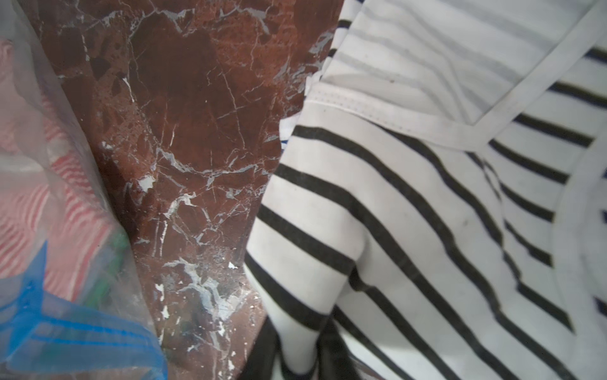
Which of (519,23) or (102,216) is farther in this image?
(102,216)

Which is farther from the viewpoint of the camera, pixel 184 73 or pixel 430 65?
pixel 184 73

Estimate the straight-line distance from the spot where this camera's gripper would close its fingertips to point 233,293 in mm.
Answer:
119

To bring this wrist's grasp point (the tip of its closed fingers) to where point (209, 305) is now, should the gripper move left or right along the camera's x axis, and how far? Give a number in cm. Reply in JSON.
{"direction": "left", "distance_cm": 8.3}

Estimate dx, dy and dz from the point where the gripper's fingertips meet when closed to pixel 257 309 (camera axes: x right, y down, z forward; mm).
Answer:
(-35, 46, 91)

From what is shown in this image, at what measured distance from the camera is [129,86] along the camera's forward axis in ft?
0.712

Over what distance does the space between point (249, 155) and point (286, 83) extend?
0.203 feet

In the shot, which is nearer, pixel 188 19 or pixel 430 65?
pixel 430 65

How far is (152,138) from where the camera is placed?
21.2cm

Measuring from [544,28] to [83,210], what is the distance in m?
0.340

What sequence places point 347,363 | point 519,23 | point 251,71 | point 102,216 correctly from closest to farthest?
point 347,363 → point 519,23 → point 251,71 → point 102,216

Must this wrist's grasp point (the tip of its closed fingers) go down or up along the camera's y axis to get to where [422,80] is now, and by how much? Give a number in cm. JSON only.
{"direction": "up", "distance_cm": 10.3}

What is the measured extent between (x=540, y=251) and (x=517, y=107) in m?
0.070

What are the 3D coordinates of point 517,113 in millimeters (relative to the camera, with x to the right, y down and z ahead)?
(112, -37, 108)

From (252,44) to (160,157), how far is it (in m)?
0.131

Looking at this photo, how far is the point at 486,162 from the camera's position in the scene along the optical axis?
0.363 ft

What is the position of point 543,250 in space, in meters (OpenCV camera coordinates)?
(0.126, 0.028, 0.108)

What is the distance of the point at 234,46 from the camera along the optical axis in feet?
0.595

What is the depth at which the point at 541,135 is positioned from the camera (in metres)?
0.106

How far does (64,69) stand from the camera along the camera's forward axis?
24.3cm

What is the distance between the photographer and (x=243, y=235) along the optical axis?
7.37 inches

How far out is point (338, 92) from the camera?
0.102 meters

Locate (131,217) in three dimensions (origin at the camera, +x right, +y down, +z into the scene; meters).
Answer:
(-0.174, 0.026, 0.224)

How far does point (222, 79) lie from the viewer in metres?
0.186

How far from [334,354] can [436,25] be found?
15.0cm

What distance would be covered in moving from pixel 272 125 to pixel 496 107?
140 mm

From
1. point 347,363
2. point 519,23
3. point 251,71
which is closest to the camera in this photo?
point 347,363
